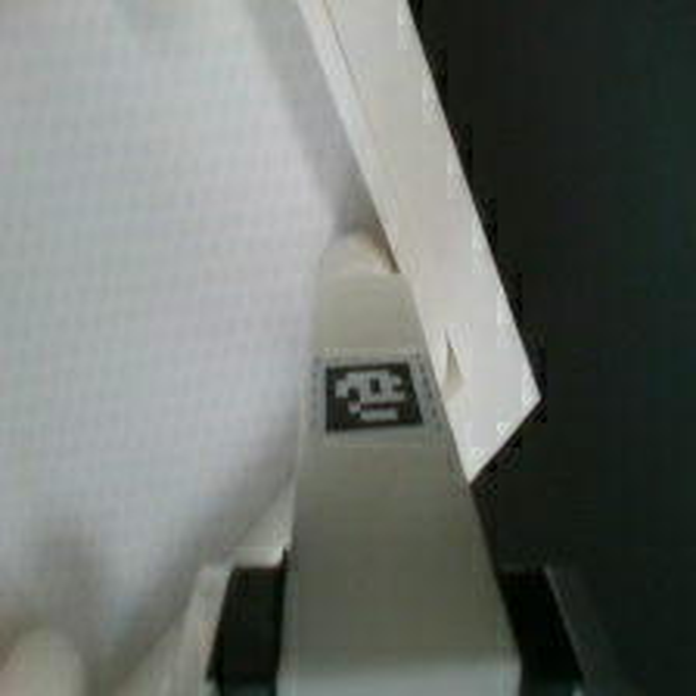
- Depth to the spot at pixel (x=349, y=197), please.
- About 18.7cm.
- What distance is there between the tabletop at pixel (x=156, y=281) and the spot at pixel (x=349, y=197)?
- About 7.6cm.
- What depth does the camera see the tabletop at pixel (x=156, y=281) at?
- About 18.9cm.
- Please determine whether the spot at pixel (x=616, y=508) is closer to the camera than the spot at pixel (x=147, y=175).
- No.
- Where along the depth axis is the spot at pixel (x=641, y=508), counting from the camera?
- About 22.3cm.
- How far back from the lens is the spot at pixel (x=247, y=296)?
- About 19.2cm.
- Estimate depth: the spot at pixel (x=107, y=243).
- About 18.5cm.
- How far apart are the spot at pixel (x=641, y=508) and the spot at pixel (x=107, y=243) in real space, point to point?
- About 23.4cm.
